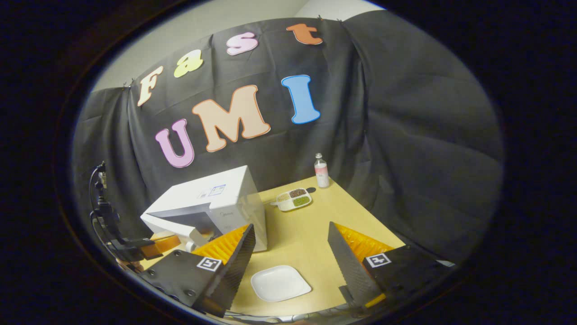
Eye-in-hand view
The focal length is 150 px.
Operator: Can you tell how far the yellow wooden bench located at [311, 234] is from the camera (cm)?
Robot: 43.0 centimeters
Operator: Work out how far the small tray located at [294, 198] is from the camera's viewpoint. Answer in cm.
Robot: 65.5 centimeters
Operator: Assess if the point at [197, 154] is at a larger distance from the camera than the point at [176, 200].
Robot: yes
Operator: Estimate depth: the bottle located at [321, 170]. Answer in cm.
Robot: 66.1 centimeters
Operator: Depth estimate for the point at [222, 265], please. Answer in cm.
Robot: 6.3 centimeters
Operator: In this image, is the point at [374, 73] over 40 centimeters away from the camera?
Robot: yes
